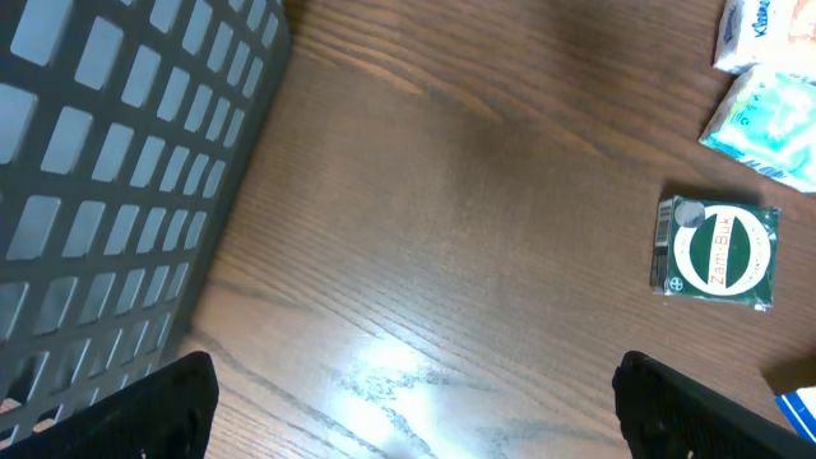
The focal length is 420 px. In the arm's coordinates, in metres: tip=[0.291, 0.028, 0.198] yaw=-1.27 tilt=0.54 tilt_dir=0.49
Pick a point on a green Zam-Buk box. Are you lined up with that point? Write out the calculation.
Green Zam-Buk box: pixel (715, 236)
Where the gripper would land: (439, 299)
Error right in the picture ≈ 0.173 m
Error up in the picture ≈ 0.045 m
Picture right, in the arm's axes = (cos(yaw), sin(yaw)) = (cos(-1.27), sin(-1.27)) = (0.296, -0.955)
Picture up, in the arm's axes = (-sin(yaw), cos(yaw)) = (0.955, 0.296)
Move = error right · picture right + error up · picture up = 0.173 · (0.296, -0.955) + 0.045 · (0.955, 0.296) = (0.094, -0.152) m
New position = tip + move = (0.291, 0.028) + (0.094, -0.152) = (0.385, -0.124) m
Length of the move = √(0.094² + (-0.152)²) = 0.179 m
Lined up (within 0.02 m)? 0.179 ≥ 0.02, so no
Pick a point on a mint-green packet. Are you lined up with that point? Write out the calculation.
Mint-green packet: pixel (760, 129)
Where the gripper would land: (439, 299)
Error right in the picture ≈ 0.198 m
Error up in the picture ≈ 0.110 m
Picture right, in the arm's axes = (cos(yaw), sin(yaw)) = (cos(-1.27), sin(-1.27)) = (0.296, -0.955)
Picture up, in the arm's axes = (-sin(yaw), cos(yaw)) = (0.955, 0.296)
Move = error right · picture right + error up · picture up = 0.198 · (0.296, -0.955) + 0.110 · (0.955, 0.296) = (0.164, -0.157) m
New position = tip + move = (0.291, 0.028) + (0.164, -0.157) = (0.455, -0.129) m
Length of the move = √(0.164² + (-0.157)²) = 0.227 m
Lined up (within 0.02 m)? 0.227 ≥ 0.02, so no
